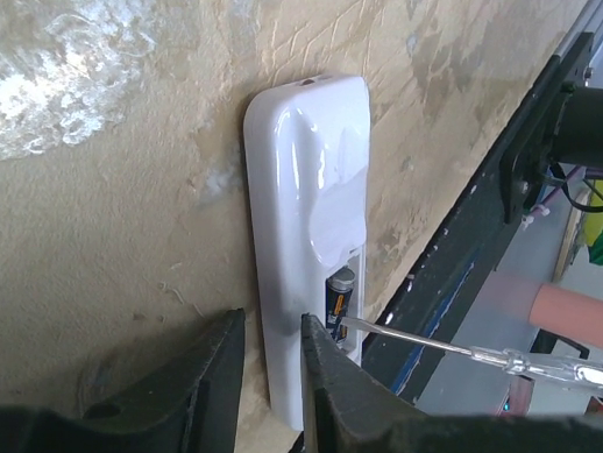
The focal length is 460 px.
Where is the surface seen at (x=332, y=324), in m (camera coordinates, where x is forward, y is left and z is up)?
(0.163, -0.011, -0.035)

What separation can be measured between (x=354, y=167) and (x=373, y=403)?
7.9 centimetres

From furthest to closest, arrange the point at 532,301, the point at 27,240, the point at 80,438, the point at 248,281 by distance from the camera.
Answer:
the point at 532,301 → the point at 248,281 → the point at 27,240 → the point at 80,438

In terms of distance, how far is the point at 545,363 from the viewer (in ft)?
0.556

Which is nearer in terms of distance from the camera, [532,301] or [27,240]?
[27,240]

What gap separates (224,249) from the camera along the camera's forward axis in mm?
137

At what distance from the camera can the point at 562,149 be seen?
37.5 centimetres

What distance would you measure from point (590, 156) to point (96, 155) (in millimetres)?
388

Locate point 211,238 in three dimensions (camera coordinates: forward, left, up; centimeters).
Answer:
(13.2, 2.6, -0.3)

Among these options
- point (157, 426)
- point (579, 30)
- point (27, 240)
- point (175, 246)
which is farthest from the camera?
point (579, 30)

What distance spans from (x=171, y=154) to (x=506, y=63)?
0.858ft

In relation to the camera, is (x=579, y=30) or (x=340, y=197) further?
(x=579, y=30)

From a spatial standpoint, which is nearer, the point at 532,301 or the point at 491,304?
the point at 491,304

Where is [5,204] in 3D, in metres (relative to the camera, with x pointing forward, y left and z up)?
(0.086, 0.057, 0.004)

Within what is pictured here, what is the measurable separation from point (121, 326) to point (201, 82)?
2.58 inches

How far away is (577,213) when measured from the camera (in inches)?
26.63

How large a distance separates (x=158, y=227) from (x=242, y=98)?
0.042 meters

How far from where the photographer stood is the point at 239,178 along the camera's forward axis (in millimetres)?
134

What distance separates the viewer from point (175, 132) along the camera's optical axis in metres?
0.113

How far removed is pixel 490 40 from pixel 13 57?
253 mm

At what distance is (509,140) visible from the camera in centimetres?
33.8

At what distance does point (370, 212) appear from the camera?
20.5 cm

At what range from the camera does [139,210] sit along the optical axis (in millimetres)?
110
